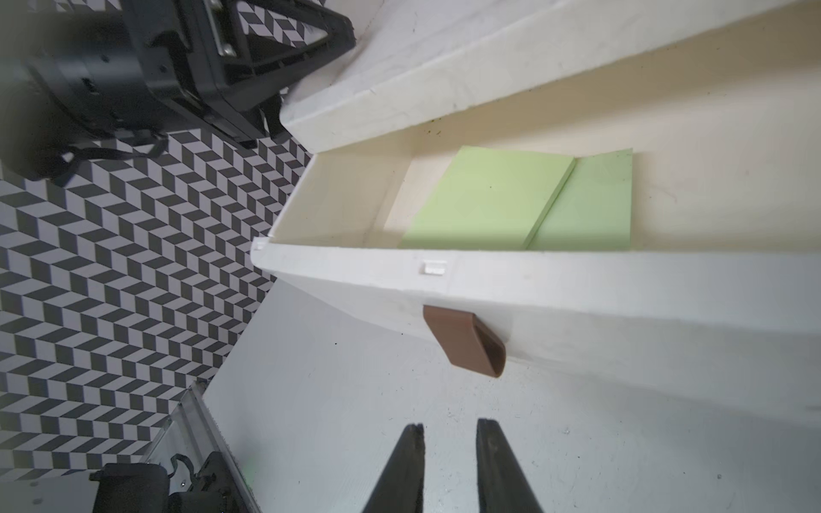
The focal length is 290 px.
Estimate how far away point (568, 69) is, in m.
0.092
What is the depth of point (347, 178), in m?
0.192
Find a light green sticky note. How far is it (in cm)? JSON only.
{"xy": [586, 223], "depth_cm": 13.0}
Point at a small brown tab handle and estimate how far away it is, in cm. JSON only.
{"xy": [471, 344], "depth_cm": 10.1}
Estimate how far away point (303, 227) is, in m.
0.172
